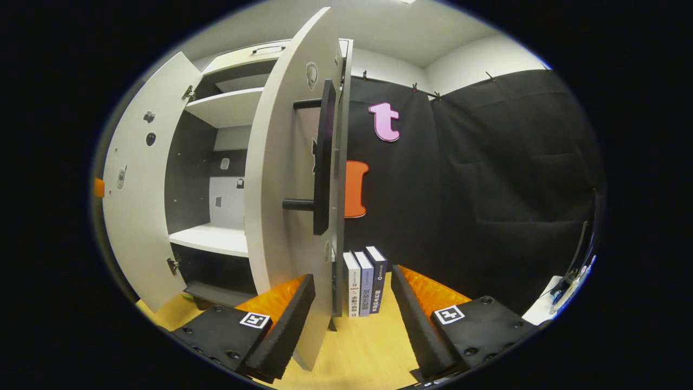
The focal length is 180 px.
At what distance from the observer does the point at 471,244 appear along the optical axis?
0.725 m

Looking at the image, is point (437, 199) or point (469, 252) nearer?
point (469, 252)

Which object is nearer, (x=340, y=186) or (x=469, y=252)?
(x=340, y=186)

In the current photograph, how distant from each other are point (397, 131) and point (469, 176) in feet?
1.649

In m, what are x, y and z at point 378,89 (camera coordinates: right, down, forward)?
(0.200, -0.779, 0.859)

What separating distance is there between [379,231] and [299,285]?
0.795 metres

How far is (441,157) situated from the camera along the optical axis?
3.054 feet

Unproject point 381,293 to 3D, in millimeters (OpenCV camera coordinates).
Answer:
(123, 374, 508)

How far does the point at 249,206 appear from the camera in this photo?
0.336 feet

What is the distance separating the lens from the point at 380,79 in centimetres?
96.3

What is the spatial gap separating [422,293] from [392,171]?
846mm

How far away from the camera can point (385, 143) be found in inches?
34.22

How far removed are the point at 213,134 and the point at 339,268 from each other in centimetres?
74.3

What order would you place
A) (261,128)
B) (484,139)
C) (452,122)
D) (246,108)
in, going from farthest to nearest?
(452,122) > (484,139) > (246,108) > (261,128)

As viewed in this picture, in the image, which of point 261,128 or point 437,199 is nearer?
point 261,128

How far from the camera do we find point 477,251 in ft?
2.246

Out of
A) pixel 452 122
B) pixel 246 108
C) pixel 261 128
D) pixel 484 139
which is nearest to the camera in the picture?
pixel 261 128

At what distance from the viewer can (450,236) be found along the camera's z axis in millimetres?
858

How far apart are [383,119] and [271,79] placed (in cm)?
90.1

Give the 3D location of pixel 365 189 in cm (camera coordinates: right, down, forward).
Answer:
(9.7, -5.5, 85.6)

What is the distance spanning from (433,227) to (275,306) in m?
1.030

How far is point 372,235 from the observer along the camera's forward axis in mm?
871

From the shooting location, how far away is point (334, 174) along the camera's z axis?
365 millimetres
